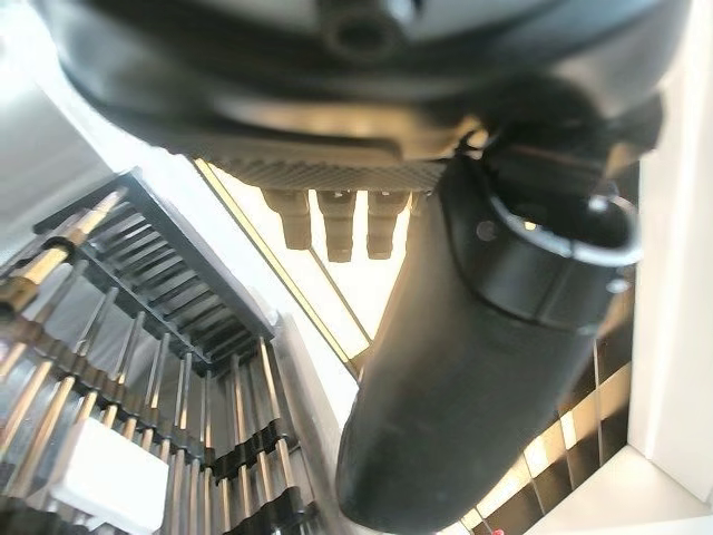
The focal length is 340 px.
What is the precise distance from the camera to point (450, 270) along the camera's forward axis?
0.06 m

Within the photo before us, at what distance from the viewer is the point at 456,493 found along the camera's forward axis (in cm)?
8.9

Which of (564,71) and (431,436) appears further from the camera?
(431,436)

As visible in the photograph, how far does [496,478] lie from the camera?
8.7 cm

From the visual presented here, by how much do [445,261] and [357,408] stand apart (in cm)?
5.5

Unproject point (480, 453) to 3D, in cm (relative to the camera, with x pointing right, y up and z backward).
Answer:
(2.6, -4.1, -8.1)

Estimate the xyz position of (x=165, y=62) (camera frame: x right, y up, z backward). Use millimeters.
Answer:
(-27, 29, -45)

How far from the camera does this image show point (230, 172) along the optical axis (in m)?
0.07

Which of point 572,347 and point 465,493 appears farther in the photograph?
point 465,493

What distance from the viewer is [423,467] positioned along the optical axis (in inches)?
3.42

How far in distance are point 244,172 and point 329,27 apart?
1.48 inches

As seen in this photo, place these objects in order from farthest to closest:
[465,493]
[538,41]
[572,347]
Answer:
[465,493]
[572,347]
[538,41]

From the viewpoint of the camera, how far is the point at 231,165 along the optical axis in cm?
6.8

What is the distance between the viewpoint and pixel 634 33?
36 mm

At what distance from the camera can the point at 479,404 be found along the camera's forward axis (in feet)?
0.24

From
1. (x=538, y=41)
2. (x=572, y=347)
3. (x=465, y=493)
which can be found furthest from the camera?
(x=465, y=493)

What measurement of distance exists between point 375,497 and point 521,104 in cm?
10.3

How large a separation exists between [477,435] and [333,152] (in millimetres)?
69

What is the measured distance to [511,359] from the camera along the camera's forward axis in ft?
0.22

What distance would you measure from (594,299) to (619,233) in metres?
0.01

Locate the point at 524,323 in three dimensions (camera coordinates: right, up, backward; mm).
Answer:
(28, -8, -62)

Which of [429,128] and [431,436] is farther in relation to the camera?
[431,436]
